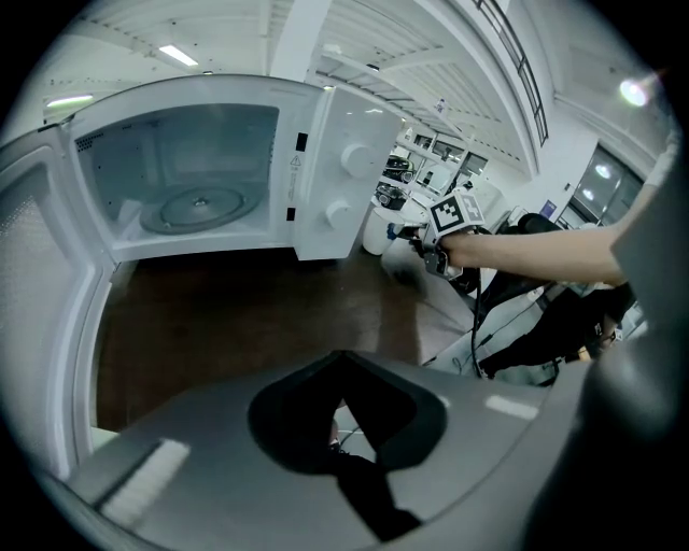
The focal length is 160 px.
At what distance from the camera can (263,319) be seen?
187mm

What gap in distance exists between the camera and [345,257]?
0.320m

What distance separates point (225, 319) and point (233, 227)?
14.1cm

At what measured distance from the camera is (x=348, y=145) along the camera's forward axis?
0.152 metres

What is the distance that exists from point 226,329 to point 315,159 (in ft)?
0.725

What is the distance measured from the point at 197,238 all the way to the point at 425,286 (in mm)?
430

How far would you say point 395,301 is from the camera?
0.917ft

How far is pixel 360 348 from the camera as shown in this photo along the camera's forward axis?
20.1 centimetres

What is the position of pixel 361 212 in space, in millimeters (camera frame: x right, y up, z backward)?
(26, 94, -228)

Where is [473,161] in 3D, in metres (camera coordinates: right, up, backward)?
(3.893, 3.460, -3.506)

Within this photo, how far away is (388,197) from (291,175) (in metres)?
1.946

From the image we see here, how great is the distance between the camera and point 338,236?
0.249 m

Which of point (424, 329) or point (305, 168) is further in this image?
point (424, 329)

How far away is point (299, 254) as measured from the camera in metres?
0.251

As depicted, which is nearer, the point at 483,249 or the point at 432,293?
the point at 483,249

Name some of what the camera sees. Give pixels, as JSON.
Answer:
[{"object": "glass turntable", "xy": [199, 203]}]

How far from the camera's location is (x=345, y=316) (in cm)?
22.7

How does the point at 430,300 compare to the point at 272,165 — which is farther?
the point at 430,300
